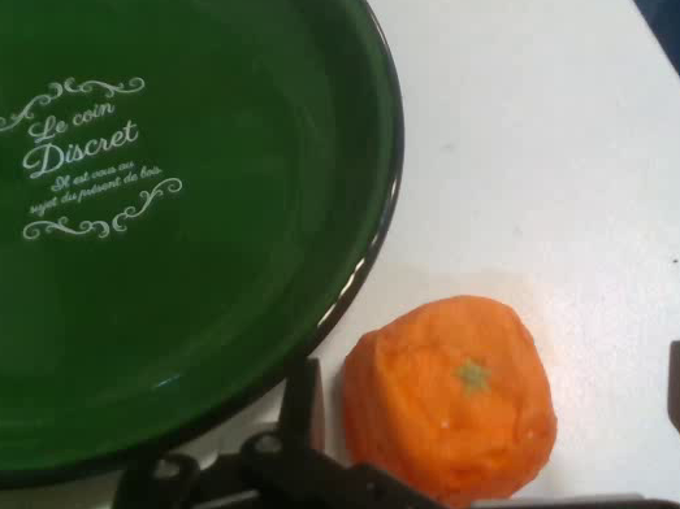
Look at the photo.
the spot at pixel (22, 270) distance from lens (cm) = 25.5
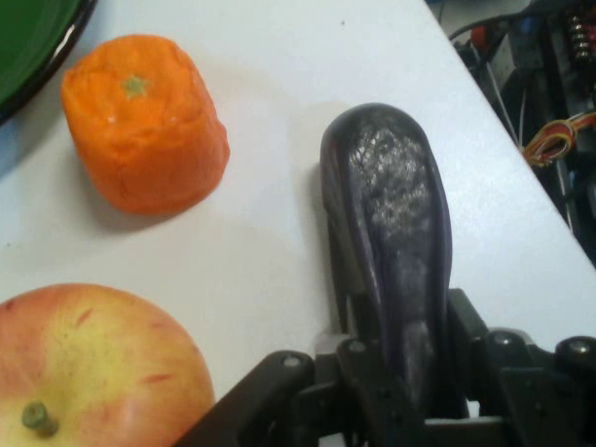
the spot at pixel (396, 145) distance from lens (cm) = 19.7
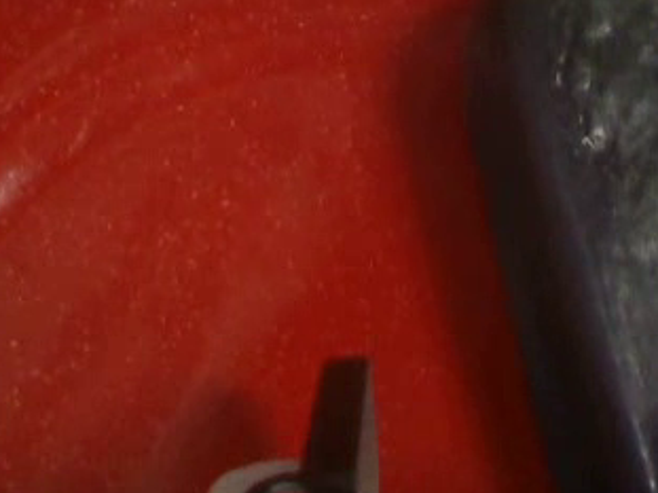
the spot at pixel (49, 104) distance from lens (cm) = 22.2
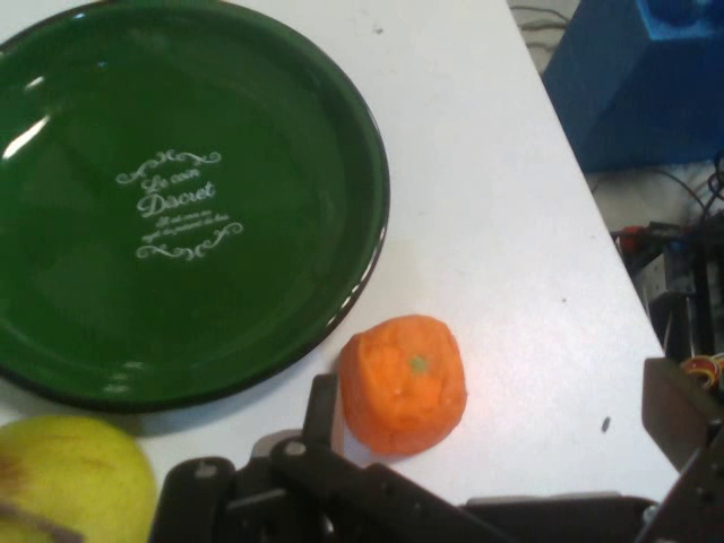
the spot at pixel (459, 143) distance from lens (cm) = 39.3
